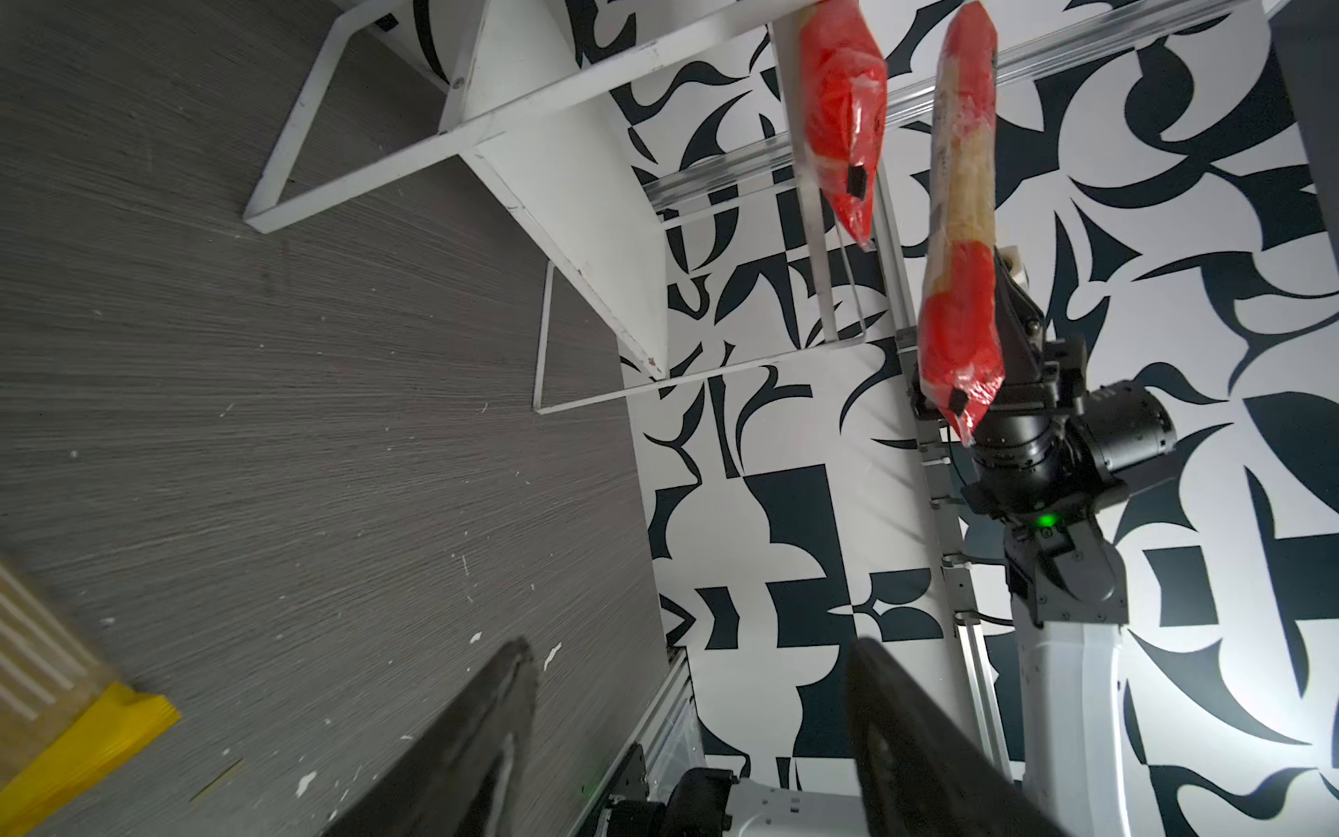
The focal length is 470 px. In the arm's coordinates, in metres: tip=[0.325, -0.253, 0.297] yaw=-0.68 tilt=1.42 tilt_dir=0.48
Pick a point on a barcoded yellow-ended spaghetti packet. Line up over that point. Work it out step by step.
Barcoded yellow-ended spaghetti packet: pixel (132, 713)
Spot straight below the gripper: left of the picture
Offset right in the picture: about 0.036 m
Offset up in the picture: about 0.011 m
Picture right, in the arm's axes = (cos(yaw), sin(yaw)) = (cos(-0.68), sin(-0.68)) = (0.778, -0.629)
Picture up, in the arm's axes = (-sin(yaw), cos(yaw)) = (0.629, 0.778)
Move = offset right * picture right + offset up * picture up = 0.036 * (0.778, -0.629) + 0.011 * (0.629, 0.778) = (0.035, -0.014) m
New position = tip + move = (0.325, -0.253) + (0.035, -0.014) = (0.360, -0.267) m
Distance to move = sqrt(0.035^2 + (-0.014)^2) = 0.038 m
Already lined up (within 0.02 m)? 0.038 >= 0.02, so no
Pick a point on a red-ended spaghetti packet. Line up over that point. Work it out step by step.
Red-ended spaghetti packet: pixel (844, 71)
Spot straight below the gripper: left of the picture
Offset right in the picture: about -0.012 m, after correcting for the viewing angle (in raw pixels, the point is right of the landing spot)
Offset up in the picture: about 0.188 m
Picture right, in the arm's axes = (cos(yaw), sin(yaw)) = (cos(-0.68), sin(-0.68)) = (0.778, -0.629)
Picture up, in the arm's axes = (-sin(yaw), cos(yaw)) = (0.629, 0.778)
Move = offset right * picture right + offset up * picture up = -0.012 * (0.778, -0.629) + 0.188 * (0.629, 0.778) = (0.109, 0.154) m
New position = tip + move = (0.325, -0.253) + (0.109, 0.154) = (0.434, -0.099) m
Distance to move = sqrt(0.109^2 + 0.154^2) = 0.189 m
Already lined up (within 0.02 m)? 0.189 >= 0.02, so no
